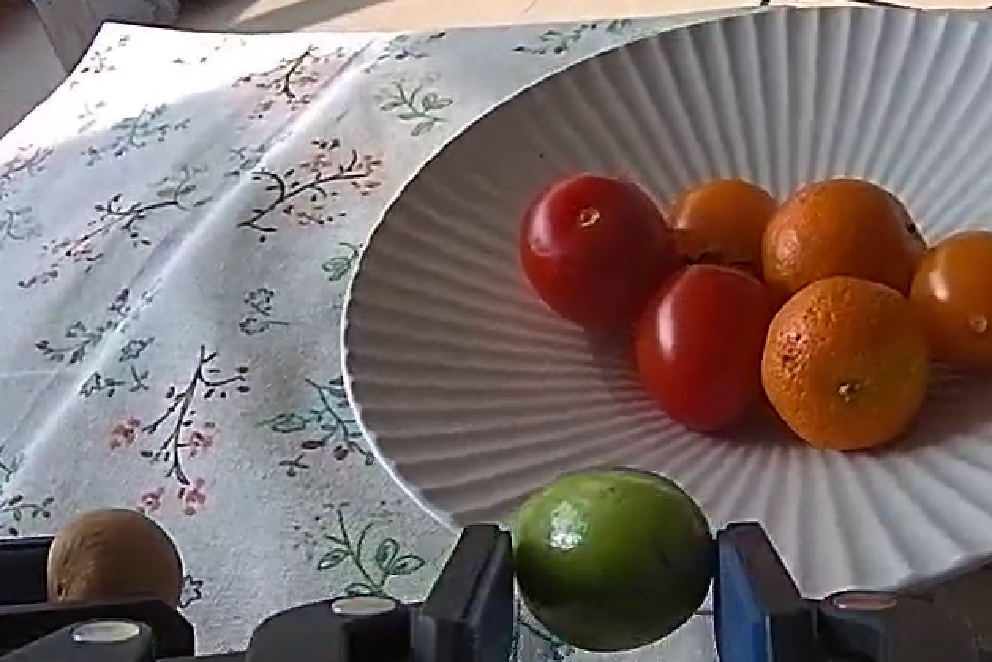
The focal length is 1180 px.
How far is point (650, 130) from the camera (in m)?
0.336
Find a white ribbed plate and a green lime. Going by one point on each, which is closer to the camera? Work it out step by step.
White ribbed plate: pixel (474, 394), depth ≈ 26.7 cm
Green lime: pixel (615, 550), depth ≈ 13.5 cm
Compare the depths: 13.5 < 26.7
Closer: green lime
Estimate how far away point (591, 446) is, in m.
0.260
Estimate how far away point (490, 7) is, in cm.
123.4
